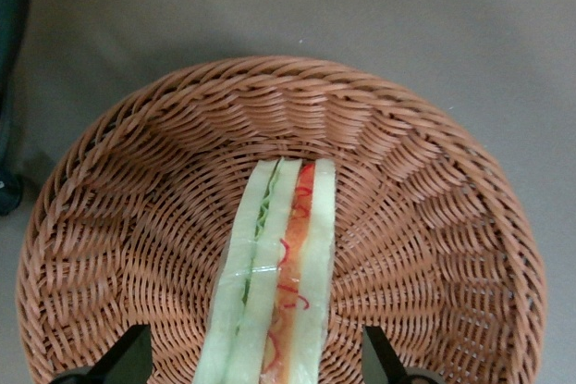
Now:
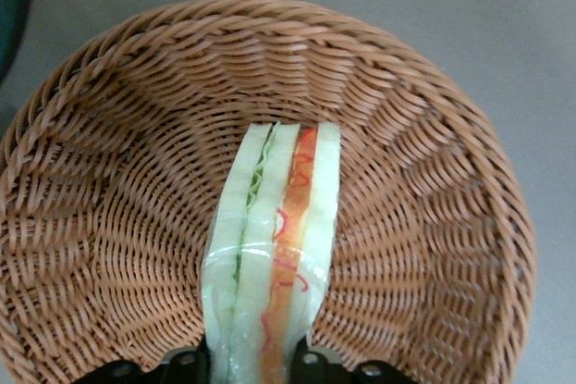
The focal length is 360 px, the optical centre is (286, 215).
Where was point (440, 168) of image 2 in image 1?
[452, 206]
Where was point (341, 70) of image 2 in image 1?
[358, 119]
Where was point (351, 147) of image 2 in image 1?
[366, 184]
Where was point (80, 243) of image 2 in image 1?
[109, 279]
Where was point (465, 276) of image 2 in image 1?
[478, 304]
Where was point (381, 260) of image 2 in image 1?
[397, 288]
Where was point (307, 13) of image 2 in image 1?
[327, 71]
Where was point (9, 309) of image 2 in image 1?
[47, 347]
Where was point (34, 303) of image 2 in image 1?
[69, 339]
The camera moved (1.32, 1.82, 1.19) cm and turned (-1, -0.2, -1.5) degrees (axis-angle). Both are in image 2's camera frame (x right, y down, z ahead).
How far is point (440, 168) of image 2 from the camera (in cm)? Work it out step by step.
In image 1: (452, 206)
Lens distortion: small
With the camera's turn undone = (452, 206) rotated by (1, 0.2, 1.5) degrees = (454, 204)
Parallax in y = 204 - 168 = 36 px
Pixels from centre = 204 - 215 = -11 px
Depth = (focal length * move down - pixels from centre * move ahead) / parallax = (360 * 1.82 - (-11) * 1.19) / 36 = (655.2 - (-13.09)) / 36 = 668.29 / 36 = 18.6 cm
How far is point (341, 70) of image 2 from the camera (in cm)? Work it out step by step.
In image 1: (358, 119)
Lens distortion: small
With the camera's turn undone = (358, 119) rotated by (1, 0.2, 1.5) degrees = (362, 114)
Parallax in y = 114 - 70 = 44 px
Pixels from centre = 114 - 215 = -101 px
Depth = (focal length * move down - pixels from centre * move ahead) / parallax = (360 * 1.82 - (-101) * 1.19) / 44 = (655.2 - (-120.19)) / 44 = 775.39 / 44 = 17.6 cm
